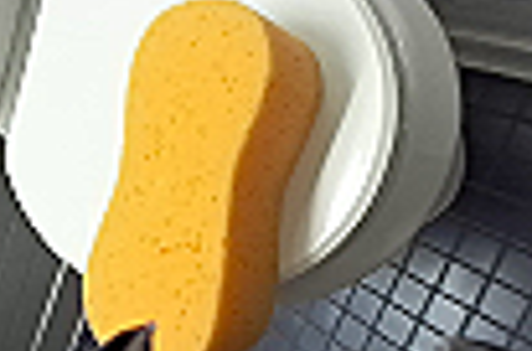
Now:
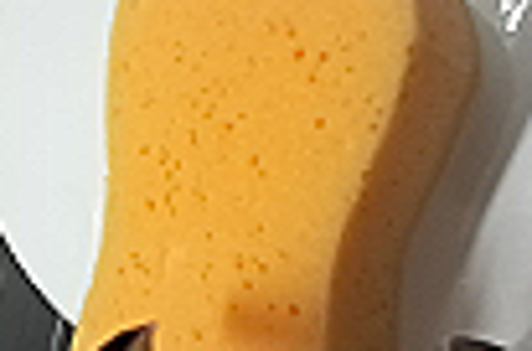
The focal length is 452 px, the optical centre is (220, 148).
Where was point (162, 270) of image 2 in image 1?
[148, 187]
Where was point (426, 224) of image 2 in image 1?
[295, 172]
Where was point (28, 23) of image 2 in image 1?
[55, 53]
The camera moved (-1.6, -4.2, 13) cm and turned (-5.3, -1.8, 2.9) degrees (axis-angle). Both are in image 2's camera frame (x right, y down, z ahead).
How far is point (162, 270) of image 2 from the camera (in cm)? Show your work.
Same point in image 1: (148, 187)
Lens distortion: small
Corrected for the turn = (148, 187) rotated by (5.3, 1.8, -2.9) degrees = (164, 148)
Disparity in y = 148 - 270 = -122 px
Pixels from centre = 148 - 148 = 0 px
Depth = (focal length × move down - pixels from centre × move ahead) / disparity = (452 × (-4.2) - 0 × 13) / (-122) = (-1898.4 - 0) / (-122) = -1898.4 / (-122) = 15.6 cm
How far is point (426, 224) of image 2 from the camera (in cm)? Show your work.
Same point in image 1: (295, 172)
Lens distortion: small
Corrected for the turn = (295, 172) rotated by (5.3, 1.8, -2.9) degrees = (310, 126)
Disparity in x = 310 - 426 = -116 px
Pixels from centre = 310 - 220 = 90 px
Depth = (focal length × move right - pixels from centre × move ahead) / disparity = (452 × (-1.6) - 90 × 13) / (-116) = (-723.2 - 1170) / (-116) = -1893.2 / (-116) = 16.3 cm
